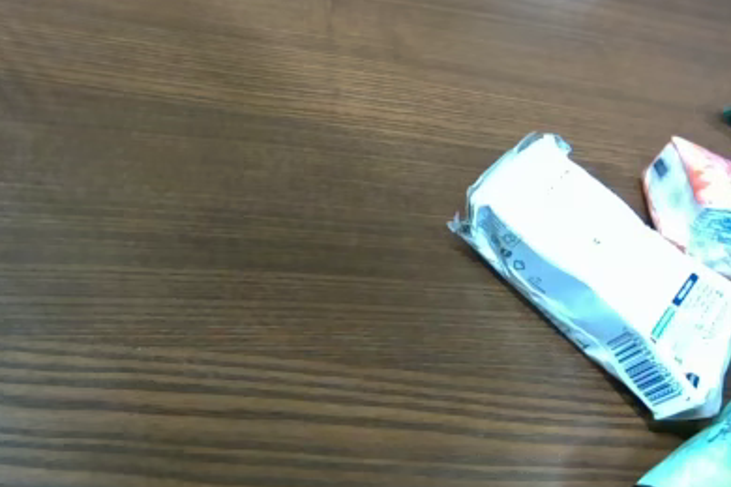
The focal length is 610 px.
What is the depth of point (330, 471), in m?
0.204
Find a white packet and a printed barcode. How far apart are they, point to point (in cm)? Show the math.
White packet: at (643, 306), depth ≈ 23.6 cm
Printed barcode: at (651, 379), depth ≈ 23.1 cm
Difference across the image ≈ 2.8 cm
Depth difference = 23.6 − 23.1 = 0.5 cm
Total distance = √(difference across the image² + depth difference²) = √(2.8² + 0.5²) = 2.8 cm
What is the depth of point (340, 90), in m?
0.296
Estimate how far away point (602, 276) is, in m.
0.238
